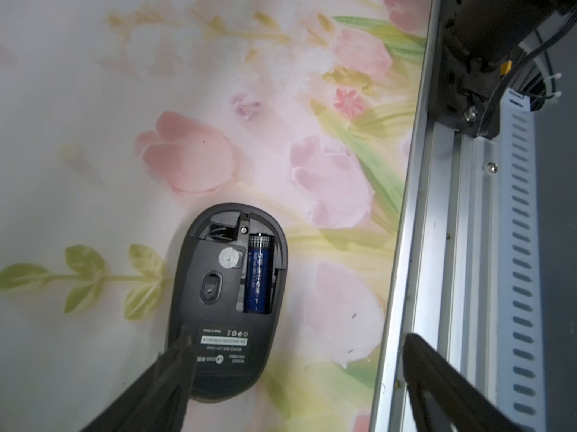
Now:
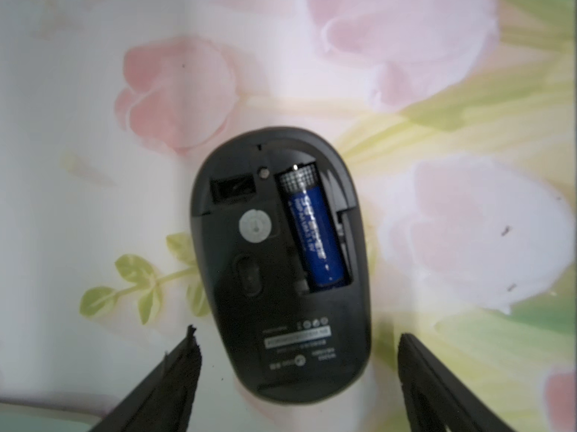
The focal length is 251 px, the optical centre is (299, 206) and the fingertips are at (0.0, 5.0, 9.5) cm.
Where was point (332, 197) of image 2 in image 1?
[275, 259]
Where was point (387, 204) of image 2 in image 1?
[298, 278]
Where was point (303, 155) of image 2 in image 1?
[267, 229]
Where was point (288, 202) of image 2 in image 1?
[249, 252]
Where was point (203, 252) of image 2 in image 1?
[188, 261]
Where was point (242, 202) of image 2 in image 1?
[225, 241]
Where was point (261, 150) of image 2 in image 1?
[247, 217]
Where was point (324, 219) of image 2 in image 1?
[266, 270]
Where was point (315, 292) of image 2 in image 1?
[246, 313]
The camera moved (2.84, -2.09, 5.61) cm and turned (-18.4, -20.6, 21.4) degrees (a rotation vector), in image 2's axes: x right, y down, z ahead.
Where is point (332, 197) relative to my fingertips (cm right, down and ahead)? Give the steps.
Same point in image 1: (275, 259)
Lens distortion: small, but non-square pixels can throw off triangulation
Depth by eye ≈ 8.4 cm
Right of the camera = (x - centre x) * depth / focal length = (332 - 299) * 8.4 / 251 = 1.1 cm
Down from the camera = (y - centre y) * depth / focal length = (197 - 206) * 8.4 / 251 = -0.3 cm
From the fingertips = (right, down, depth) - fingertips = (1.1, -0.3, 8.4) - (0.0, 5.0, 9.5) = (1.1, -5.3, -1.1) cm
Would closing now pinch that exact spot? no
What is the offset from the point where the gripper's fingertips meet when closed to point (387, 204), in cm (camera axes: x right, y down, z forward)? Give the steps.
Same point in image 1: (298, 278)
Lens distortion: small, but non-square pixels can throw off triangulation
Depth by eye ≈ 10.4 cm
Right of the camera = (x - centre x) * depth / focal length = (387 - 299) * 10.4 / 251 = 3.6 cm
Down from the camera = (y - centre y) * depth / focal length = (204 - 206) * 10.4 / 251 = -0.1 cm
From the fingertips = (right, down, depth) - fingertips = (3.6, -0.1, 10.4) - (0.0, 5.0, 9.5) = (3.6, -5.1, 0.9) cm
Would closing now pinch that exact spot? no
